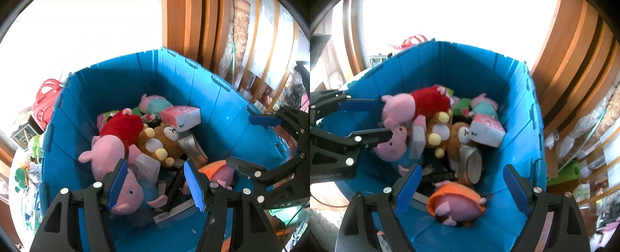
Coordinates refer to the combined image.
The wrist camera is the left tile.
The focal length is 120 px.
1. If I drew a straight line from the brown bear seen at (x=164, y=143) to the pink pig seen at (x=116, y=143), how long would it be? A rough figure will do.
Roughly 14 centimeters.
2. Give me the direct distance from point (x=189, y=145) to the bin seen at (x=203, y=101). A rough figure will do.
Roughly 13 centimeters.
3. Is point (x=106, y=118) set back farther from the camera than the brown bear seen at (x=164, y=143)?
Yes.
4. Which one is closer to the lens, the pink-and-white cushion seen at (x=182, y=116) or the pink pig seen at (x=116, y=143), in this image?
The pink pig.
